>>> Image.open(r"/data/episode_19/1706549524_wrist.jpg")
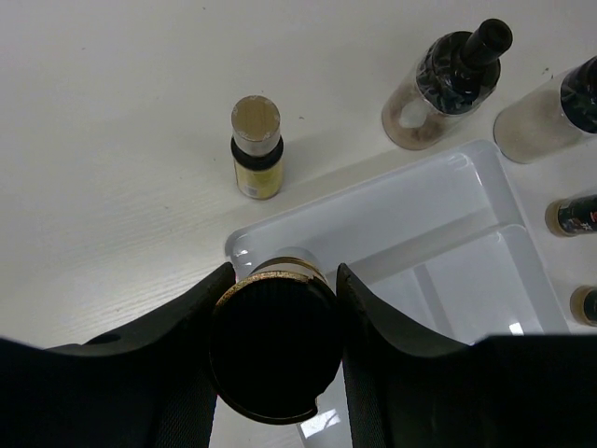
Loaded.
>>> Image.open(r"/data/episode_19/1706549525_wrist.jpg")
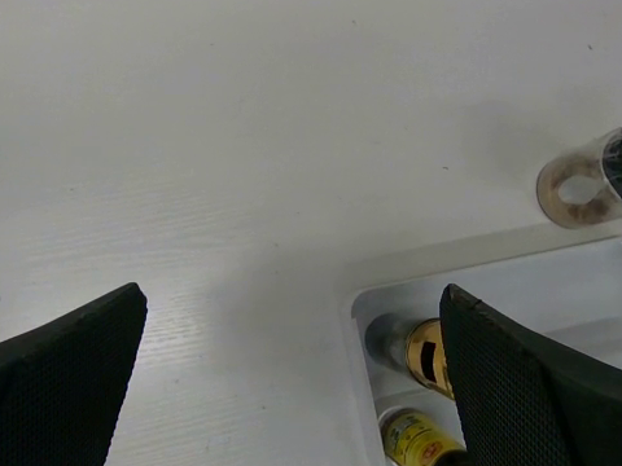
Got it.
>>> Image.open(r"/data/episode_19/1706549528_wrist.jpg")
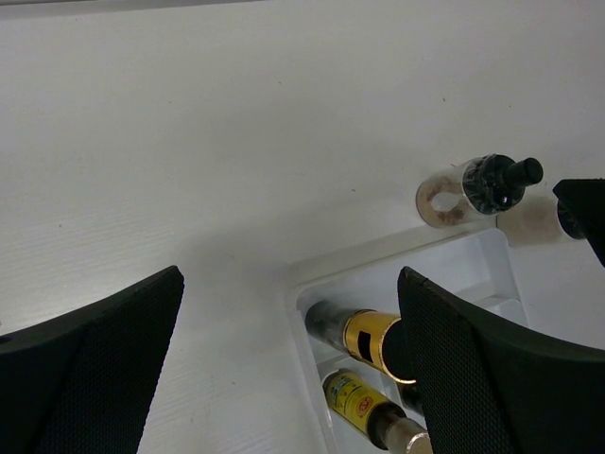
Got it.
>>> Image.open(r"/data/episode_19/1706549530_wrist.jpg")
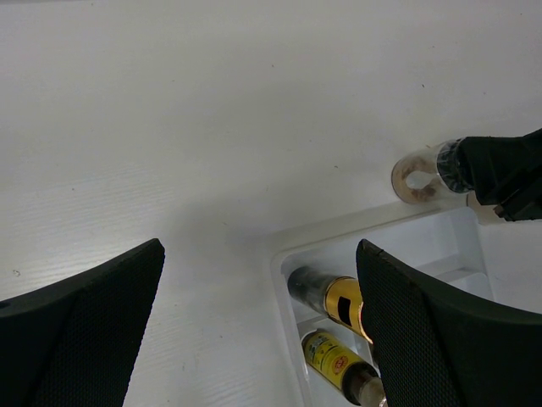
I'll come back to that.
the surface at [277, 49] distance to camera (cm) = 42.2
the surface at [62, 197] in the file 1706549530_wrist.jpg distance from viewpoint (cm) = 34.4
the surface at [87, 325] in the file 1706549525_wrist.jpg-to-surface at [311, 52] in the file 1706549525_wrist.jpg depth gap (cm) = 32.2
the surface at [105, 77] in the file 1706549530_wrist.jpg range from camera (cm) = 36.7
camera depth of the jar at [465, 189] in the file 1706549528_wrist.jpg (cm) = 37.3
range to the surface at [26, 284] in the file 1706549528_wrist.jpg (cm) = 33.2
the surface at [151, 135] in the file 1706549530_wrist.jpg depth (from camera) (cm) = 37.3
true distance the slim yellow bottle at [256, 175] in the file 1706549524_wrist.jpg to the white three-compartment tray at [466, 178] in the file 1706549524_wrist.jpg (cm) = 23.1
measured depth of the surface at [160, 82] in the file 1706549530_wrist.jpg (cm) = 38.1
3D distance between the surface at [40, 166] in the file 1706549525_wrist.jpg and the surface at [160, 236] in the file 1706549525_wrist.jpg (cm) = 10.8
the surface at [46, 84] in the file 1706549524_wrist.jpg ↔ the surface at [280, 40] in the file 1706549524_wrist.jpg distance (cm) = 23.1
